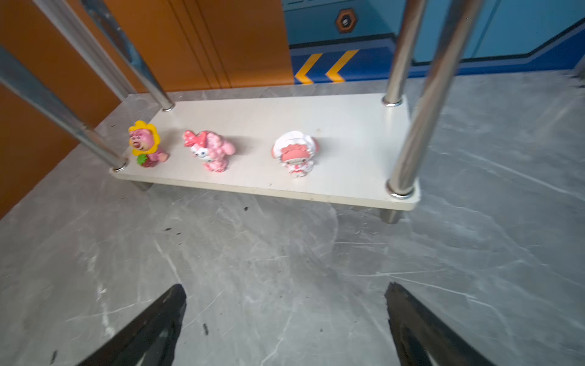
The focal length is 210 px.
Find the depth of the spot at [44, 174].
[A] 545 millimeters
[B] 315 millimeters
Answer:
A
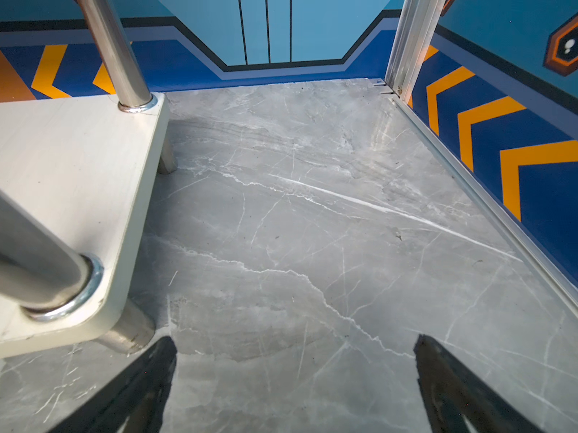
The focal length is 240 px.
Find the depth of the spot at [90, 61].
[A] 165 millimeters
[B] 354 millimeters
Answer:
B
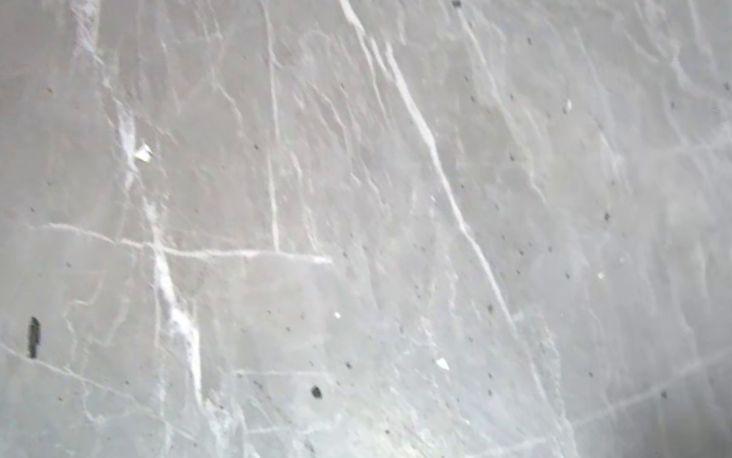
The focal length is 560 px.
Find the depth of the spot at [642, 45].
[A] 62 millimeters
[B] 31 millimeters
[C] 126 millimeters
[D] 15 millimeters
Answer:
C
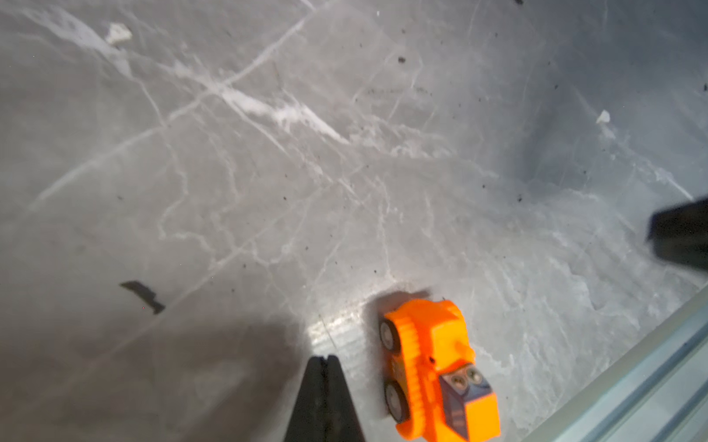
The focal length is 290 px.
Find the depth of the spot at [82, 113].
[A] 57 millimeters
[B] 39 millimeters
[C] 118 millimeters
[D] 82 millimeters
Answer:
D
